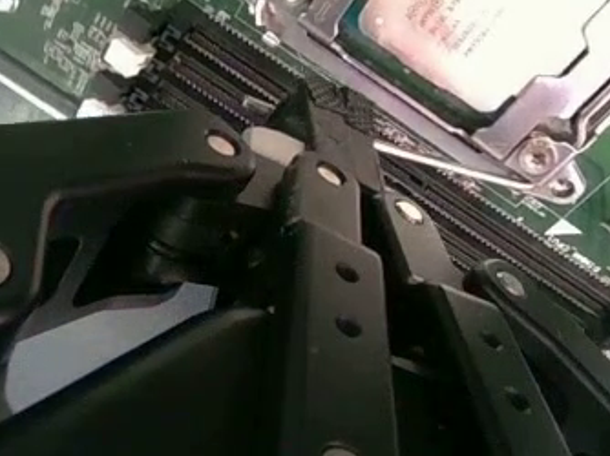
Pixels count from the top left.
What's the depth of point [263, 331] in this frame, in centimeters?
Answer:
8.6 cm
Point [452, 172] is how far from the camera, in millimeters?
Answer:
185 mm
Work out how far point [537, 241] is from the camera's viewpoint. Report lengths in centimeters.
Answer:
19.0 cm
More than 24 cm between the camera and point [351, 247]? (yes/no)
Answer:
no
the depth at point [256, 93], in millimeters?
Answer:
183 mm
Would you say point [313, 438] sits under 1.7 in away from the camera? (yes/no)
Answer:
no
